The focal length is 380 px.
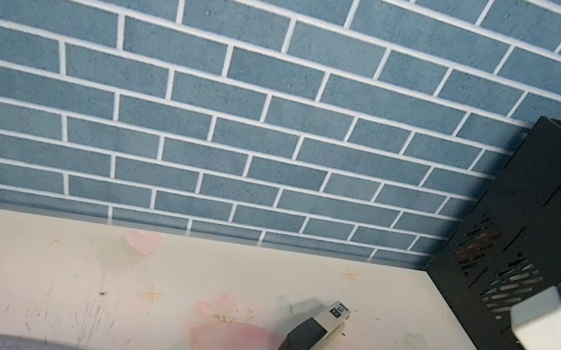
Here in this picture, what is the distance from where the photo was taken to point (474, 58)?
1.834 ft

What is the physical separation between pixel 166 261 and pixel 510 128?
528 mm

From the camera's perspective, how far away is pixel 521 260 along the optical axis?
56.7 cm

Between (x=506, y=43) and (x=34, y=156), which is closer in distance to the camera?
(x=34, y=156)

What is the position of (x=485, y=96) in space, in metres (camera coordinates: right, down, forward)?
(0.272, -0.090, 0.592)

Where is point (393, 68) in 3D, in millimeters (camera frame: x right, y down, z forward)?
(136, -117, 541)

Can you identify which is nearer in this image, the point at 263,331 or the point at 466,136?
the point at 263,331

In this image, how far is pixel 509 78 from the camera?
58.7 cm

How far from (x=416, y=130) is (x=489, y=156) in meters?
0.140

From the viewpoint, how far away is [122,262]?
1.547 feet

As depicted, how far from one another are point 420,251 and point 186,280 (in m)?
0.450

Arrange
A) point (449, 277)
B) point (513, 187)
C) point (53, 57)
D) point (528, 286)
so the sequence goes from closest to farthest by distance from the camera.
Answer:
point (53, 57)
point (528, 286)
point (513, 187)
point (449, 277)

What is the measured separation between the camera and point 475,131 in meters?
0.619

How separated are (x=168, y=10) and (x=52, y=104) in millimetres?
176

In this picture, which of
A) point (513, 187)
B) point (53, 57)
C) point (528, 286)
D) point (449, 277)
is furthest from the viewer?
point (449, 277)

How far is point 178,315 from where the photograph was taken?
43.8cm

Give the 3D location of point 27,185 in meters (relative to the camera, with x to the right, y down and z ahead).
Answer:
(-0.353, 0.014, 0.504)

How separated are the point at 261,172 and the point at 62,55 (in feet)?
0.935

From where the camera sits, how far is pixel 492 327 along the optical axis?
57.6 cm

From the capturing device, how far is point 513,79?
58.9 cm

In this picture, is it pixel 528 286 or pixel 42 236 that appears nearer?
pixel 42 236

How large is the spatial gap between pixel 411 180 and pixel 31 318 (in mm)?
559

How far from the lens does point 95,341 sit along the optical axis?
372 mm
